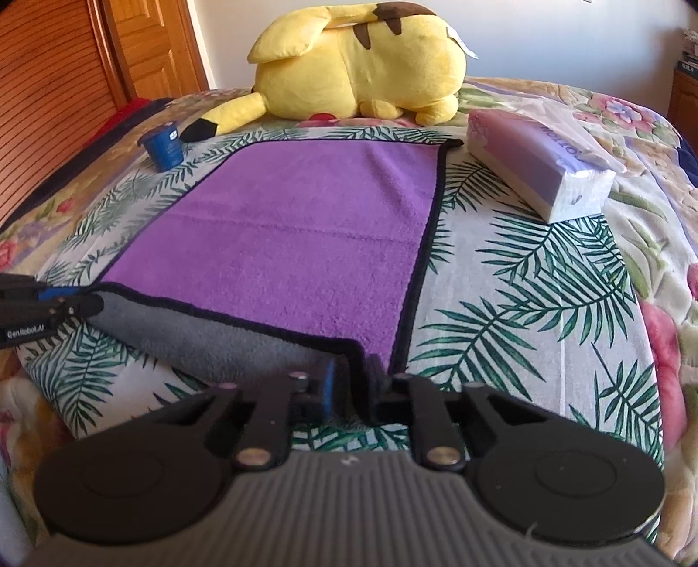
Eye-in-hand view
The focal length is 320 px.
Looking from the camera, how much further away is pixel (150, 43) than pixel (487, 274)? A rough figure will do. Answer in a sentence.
Pixel (150, 43) is more remote from the camera than pixel (487, 274) by 80 cm.

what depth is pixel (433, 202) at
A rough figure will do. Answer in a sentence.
The z-distance from the camera to pixel (433, 202) is 27 cm.

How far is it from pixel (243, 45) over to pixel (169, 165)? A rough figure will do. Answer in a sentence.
Pixel (243, 45) and pixel (169, 165) are 148 cm apart.

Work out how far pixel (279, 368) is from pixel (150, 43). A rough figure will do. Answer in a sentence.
Pixel (279, 368) and pixel (150, 43) sit about 180 cm from each other.

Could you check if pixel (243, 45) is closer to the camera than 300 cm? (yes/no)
Yes.

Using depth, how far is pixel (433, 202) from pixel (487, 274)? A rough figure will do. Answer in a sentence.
Going straight from pixel (433, 202) to pixel (487, 274) covers 9 cm.

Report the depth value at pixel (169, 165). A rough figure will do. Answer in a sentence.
Seen from the camera, pixel (169, 165) lies at a depth of 42 cm.

